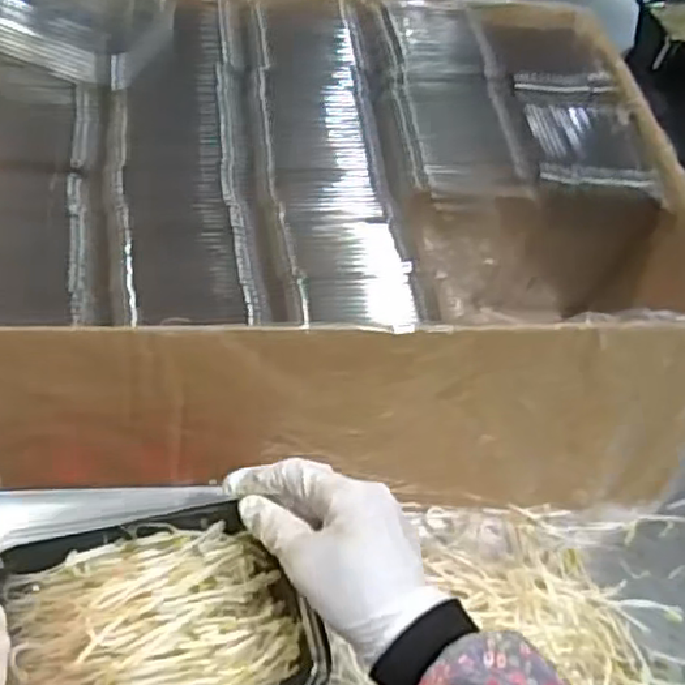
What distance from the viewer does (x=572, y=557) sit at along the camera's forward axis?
2.390 feet

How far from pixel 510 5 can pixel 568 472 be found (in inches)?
17.99

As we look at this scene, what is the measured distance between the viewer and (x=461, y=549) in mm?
712

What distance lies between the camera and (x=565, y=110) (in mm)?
781

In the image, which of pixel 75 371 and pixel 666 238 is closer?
pixel 75 371

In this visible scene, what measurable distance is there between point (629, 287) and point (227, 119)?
1.304 ft

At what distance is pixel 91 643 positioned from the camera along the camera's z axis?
0.46 meters

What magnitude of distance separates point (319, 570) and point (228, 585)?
0.07 metres

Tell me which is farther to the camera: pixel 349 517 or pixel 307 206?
pixel 307 206

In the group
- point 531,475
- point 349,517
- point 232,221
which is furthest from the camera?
point 531,475

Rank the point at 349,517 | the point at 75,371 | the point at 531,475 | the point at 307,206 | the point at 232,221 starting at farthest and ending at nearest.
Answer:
the point at 307,206, the point at 531,475, the point at 232,221, the point at 75,371, the point at 349,517

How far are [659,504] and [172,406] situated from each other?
1.396ft

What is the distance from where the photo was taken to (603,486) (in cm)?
73.6

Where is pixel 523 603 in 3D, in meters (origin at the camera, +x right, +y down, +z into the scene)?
(0.133, 0.192, 0.662)

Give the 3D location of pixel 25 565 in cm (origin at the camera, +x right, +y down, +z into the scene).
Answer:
(-18.1, 12.7, 48.4)

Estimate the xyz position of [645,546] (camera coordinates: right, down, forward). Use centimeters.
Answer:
(24.9, 16.7, 74.7)

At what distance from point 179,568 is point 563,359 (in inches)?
12.20

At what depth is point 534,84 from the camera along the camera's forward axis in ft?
2.62

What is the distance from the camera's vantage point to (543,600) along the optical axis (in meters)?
0.68

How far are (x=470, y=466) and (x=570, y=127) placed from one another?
314 mm

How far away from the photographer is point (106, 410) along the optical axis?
1.952ft

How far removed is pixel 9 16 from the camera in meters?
0.71

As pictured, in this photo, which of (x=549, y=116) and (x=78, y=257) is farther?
(x=549, y=116)
